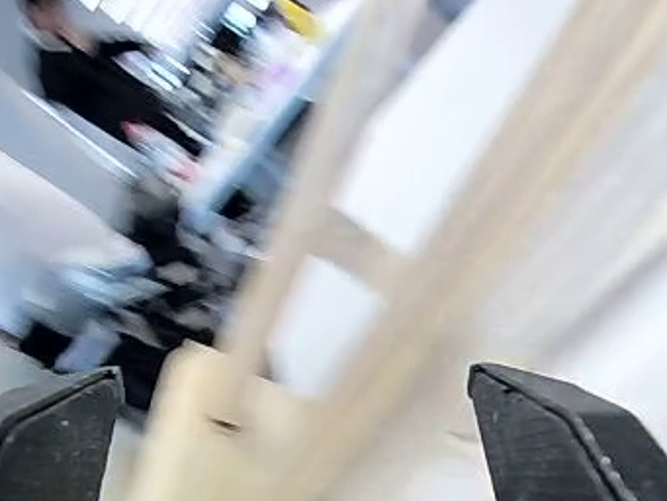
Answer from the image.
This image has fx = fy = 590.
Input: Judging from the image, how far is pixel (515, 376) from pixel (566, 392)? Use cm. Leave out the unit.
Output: 1.2
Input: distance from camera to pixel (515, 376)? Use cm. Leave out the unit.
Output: 9.0
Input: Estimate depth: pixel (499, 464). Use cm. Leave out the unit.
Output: 9.1
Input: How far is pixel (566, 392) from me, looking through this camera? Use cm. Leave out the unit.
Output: 7.8
